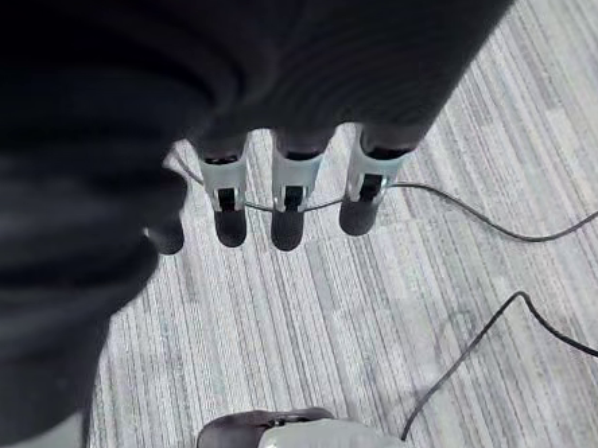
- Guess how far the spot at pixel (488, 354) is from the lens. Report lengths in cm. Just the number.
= 67.7
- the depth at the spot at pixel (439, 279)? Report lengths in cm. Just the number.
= 71.0
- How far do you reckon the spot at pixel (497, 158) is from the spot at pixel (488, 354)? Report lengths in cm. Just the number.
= 33.8
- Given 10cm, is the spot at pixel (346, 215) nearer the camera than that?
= no
